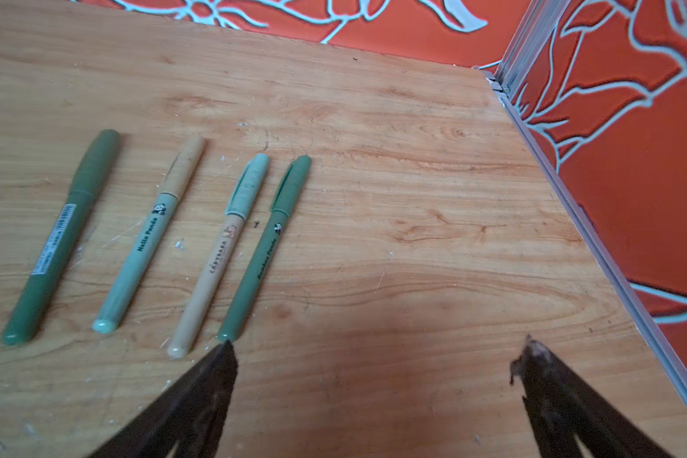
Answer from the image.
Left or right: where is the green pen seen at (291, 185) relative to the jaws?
Relative to the gripper, the green pen seen at (291, 185) is on the left.
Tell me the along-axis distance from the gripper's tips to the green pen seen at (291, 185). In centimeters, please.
The along-axis distance from the fingertips to the green pen seen at (291, 185) works out to 14.3 cm.
